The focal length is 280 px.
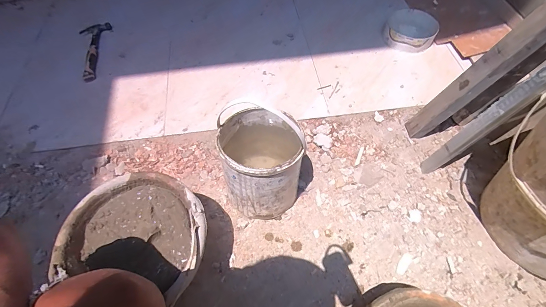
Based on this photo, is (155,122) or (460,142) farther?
(155,122)

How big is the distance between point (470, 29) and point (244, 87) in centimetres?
83.2

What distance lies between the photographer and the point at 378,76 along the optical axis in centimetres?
90.4

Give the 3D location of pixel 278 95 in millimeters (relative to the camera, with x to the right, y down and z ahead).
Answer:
(16, -182, 870)

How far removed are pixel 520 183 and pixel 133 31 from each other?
1388 mm

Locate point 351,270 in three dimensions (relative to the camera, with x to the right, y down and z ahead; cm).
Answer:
(16.6, 24.9, 59.3)

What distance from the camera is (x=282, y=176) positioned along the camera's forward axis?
0.54m

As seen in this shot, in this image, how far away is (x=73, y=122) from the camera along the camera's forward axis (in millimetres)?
839

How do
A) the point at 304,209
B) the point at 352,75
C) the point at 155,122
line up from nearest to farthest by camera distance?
the point at 304,209 < the point at 155,122 < the point at 352,75

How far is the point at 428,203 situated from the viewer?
2.236 ft

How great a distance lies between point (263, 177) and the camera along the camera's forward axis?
0.53 metres

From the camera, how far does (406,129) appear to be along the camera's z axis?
80.0 centimetres

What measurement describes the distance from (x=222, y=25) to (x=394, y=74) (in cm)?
76.4

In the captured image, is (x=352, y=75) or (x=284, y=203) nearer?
(x=284, y=203)

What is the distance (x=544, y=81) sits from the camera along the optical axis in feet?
1.61

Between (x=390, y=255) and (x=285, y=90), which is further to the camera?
(x=285, y=90)

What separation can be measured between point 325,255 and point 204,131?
1.552 ft

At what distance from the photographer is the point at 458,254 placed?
614 millimetres

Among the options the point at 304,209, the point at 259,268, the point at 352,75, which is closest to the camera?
the point at 259,268

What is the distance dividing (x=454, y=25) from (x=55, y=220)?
1.38 metres

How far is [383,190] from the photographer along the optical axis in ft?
2.30

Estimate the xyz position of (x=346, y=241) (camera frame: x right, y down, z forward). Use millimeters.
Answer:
(166, 198, 629)

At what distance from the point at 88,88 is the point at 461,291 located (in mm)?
1154
